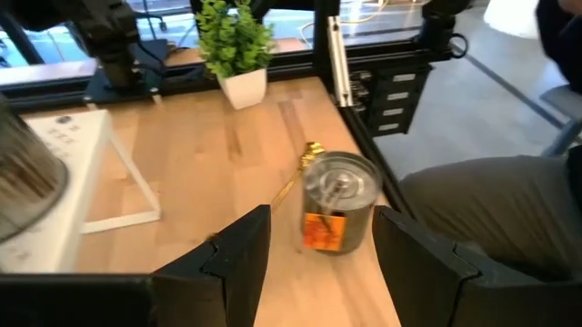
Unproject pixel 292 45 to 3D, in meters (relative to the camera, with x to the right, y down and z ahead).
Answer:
(-0.003, -0.267, 0.650)

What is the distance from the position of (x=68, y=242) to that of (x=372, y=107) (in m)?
0.597

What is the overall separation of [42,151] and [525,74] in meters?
2.838

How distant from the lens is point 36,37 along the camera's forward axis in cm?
181.3

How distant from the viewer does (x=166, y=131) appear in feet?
1.534

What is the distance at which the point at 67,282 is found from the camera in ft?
0.114

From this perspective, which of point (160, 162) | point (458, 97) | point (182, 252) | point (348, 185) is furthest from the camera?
point (458, 97)

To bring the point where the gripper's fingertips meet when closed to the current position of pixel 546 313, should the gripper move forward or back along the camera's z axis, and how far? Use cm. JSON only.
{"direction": "back", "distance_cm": 6.9}

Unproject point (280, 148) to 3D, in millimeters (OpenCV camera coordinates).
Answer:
(-20, -27, 443)

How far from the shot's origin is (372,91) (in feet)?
2.065

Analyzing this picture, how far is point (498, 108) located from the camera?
189.7 cm

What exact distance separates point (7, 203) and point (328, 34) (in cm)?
48.0

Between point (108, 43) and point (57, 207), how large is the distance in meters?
0.366

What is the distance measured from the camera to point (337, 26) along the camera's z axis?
19.67 inches

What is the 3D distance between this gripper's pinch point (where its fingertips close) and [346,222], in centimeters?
17.3

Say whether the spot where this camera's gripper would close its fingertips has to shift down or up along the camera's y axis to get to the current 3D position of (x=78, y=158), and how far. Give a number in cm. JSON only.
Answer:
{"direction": "up", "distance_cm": 2.5}

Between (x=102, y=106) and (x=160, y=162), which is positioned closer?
(x=160, y=162)

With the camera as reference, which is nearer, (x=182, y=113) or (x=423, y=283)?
(x=423, y=283)

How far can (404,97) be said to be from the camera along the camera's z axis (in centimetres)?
64.7

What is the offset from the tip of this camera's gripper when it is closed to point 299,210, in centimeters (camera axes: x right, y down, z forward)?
(-0.3, 3.6, 26.0)

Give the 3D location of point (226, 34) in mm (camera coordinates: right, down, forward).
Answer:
(-94, -185, 410)

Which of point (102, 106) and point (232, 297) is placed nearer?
point (232, 297)

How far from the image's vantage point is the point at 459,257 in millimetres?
67

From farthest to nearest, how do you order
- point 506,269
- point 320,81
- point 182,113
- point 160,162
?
point 320,81, point 182,113, point 160,162, point 506,269

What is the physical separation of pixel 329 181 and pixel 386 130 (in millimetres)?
472

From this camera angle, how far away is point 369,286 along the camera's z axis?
12.17 inches

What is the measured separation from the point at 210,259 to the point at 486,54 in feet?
9.771
